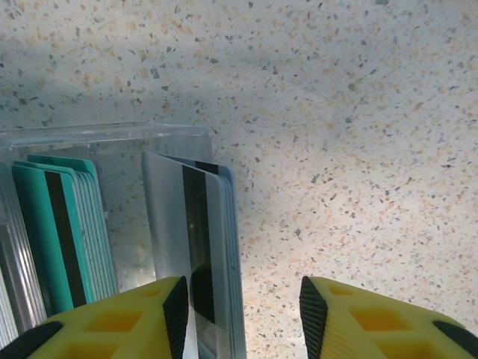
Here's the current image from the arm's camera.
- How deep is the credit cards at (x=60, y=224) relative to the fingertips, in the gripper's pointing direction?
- 0.010 metres
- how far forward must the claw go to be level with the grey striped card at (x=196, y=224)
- 0.012 metres
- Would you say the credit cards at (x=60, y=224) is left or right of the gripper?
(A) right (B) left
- (B)
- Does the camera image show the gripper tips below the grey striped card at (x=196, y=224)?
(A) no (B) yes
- (B)
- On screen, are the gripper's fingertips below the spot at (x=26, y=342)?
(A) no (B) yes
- (A)
